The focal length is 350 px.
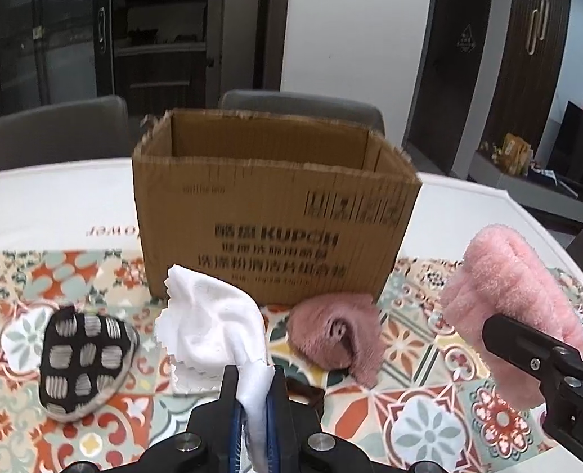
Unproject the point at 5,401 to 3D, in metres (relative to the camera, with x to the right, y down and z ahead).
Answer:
(-0.240, 0.132, 0.192)

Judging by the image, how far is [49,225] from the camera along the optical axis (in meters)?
0.404

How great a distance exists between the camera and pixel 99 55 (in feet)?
3.833

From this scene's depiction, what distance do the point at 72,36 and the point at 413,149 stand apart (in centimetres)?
307.8

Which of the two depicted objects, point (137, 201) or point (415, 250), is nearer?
point (137, 201)

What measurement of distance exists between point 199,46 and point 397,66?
6.991 ft

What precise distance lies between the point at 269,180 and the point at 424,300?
0.778 ft

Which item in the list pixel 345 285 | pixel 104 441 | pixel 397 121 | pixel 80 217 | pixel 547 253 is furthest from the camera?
pixel 397 121

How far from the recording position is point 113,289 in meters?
0.322

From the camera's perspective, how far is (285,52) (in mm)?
1241

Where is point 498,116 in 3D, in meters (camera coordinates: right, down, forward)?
(1.596, -0.972, 2.205)

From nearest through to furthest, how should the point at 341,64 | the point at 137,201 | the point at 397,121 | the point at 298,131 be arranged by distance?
the point at 137,201
the point at 298,131
the point at 341,64
the point at 397,121

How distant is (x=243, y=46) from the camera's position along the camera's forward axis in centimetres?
138.0

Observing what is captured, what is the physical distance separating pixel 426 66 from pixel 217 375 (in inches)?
150.93

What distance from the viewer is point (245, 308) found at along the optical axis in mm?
135

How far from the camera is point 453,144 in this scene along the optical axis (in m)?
2.741

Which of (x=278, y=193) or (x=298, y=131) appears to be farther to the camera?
(x=298, y=131)

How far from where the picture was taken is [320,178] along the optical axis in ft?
0.828

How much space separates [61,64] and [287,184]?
1556 mm

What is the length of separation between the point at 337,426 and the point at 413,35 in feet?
4.920

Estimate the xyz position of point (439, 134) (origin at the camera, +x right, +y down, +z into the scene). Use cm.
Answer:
(139.6, -99.1, 295.5)

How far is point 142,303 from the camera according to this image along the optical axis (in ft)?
1.027

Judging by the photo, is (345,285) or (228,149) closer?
(345,285)
